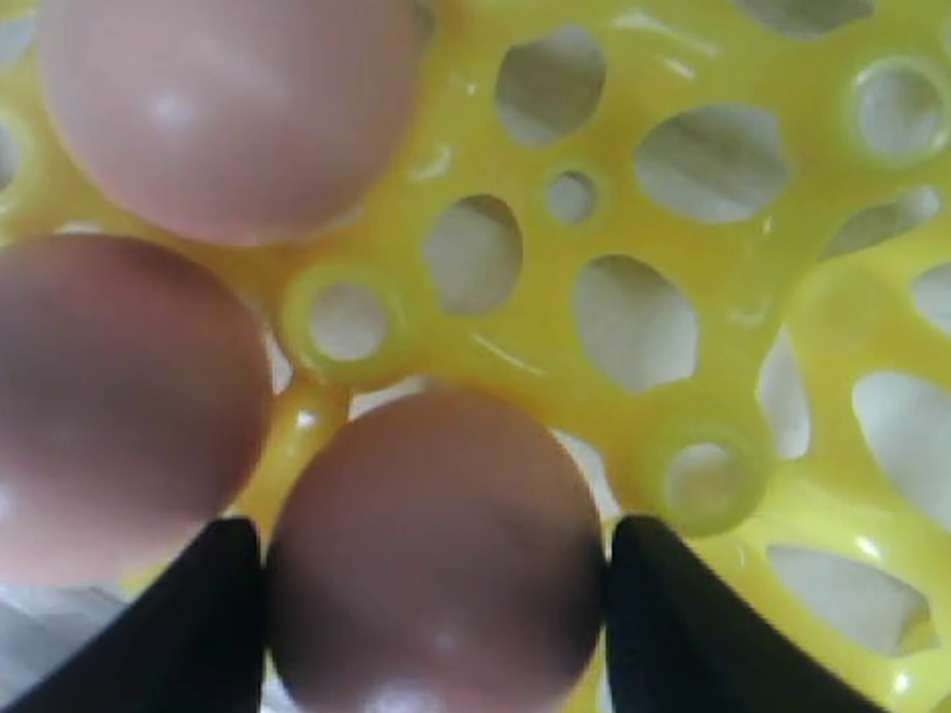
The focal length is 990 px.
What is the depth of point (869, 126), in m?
0.12
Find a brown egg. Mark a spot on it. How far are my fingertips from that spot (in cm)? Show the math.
Where the fingertips would meet: at (436, 595), depth ≈ 12.0 cm
Brown egg: at (69, 411), depth ≈ 10.6 cm
Ahead = object depth - fingertip depth = 10.6 - 12.0 = -1.4 cm
Right of the fingertips ≈ -3.9 cm
Down from the fingertips ≈ -2.3 cm
Distance = √(ahead² + right² + down²) = √((-1.4)² + (-3.9)² + (-2.3)²) = 4.7 cm
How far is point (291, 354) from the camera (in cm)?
12.3
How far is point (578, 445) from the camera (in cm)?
13.0
